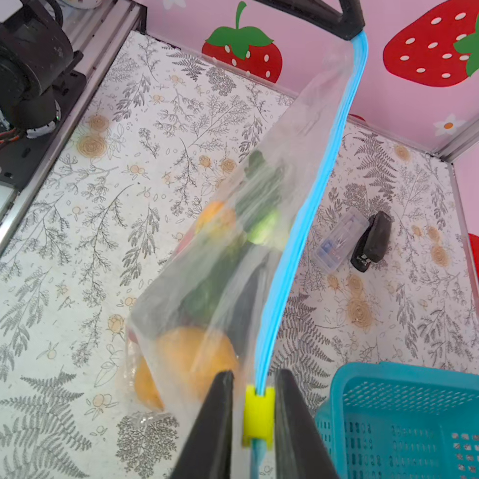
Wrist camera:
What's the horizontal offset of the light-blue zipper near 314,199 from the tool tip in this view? 2.4 centimetres right
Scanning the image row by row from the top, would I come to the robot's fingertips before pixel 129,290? no
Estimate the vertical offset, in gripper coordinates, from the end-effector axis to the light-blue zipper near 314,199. 3.3 centimetres up
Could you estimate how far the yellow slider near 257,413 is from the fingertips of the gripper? 1.0 centimetres
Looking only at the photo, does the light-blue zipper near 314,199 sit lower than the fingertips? no
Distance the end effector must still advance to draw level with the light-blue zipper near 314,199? 4.9 centimetres
